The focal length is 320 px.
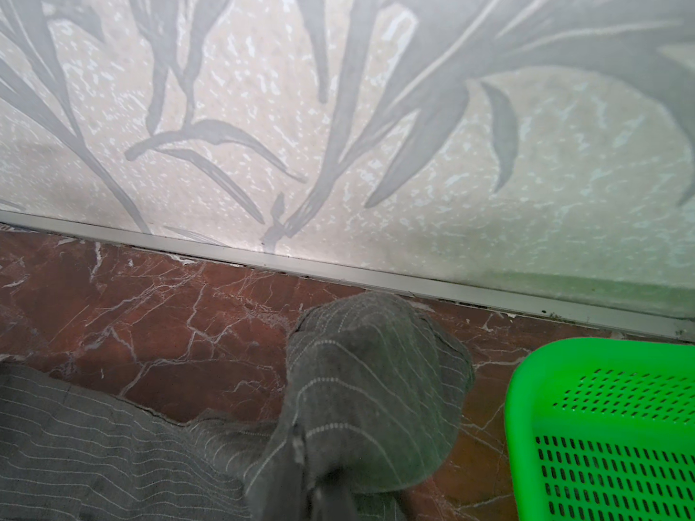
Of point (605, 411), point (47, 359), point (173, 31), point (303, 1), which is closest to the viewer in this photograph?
point (303, 1)

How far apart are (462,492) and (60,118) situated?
0.523m

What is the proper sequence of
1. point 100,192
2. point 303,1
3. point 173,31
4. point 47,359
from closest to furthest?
point 303,1, point 173,31, point 47,359, point 100,192

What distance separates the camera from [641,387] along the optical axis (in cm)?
27.4

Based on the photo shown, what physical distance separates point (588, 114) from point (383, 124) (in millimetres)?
134

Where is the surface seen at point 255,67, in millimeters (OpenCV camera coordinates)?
(-72, -139, 238)

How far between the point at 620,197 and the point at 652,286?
13.2 centimetres

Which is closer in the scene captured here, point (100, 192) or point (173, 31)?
point (173, 31)

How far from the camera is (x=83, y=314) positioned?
0.379 m

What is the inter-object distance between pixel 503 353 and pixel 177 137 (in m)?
0.390

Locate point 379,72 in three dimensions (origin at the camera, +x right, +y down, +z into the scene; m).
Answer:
(0.021, -0.124, 0.230)

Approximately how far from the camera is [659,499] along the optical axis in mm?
288

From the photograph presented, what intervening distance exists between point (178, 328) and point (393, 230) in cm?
27.6

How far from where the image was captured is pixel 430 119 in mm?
254

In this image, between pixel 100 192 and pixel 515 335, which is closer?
pixel 515 335

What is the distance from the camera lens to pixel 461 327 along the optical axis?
1.200 feet

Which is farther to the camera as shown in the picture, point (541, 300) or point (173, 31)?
point (541, 300)

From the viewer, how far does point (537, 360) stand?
252mm

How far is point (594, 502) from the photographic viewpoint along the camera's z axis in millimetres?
287

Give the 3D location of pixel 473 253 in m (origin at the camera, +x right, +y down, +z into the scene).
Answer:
(0.133, -0.007, 0.371)

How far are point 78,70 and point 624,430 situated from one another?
0.562 meters

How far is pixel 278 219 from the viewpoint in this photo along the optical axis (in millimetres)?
382

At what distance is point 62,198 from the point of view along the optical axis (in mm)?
436
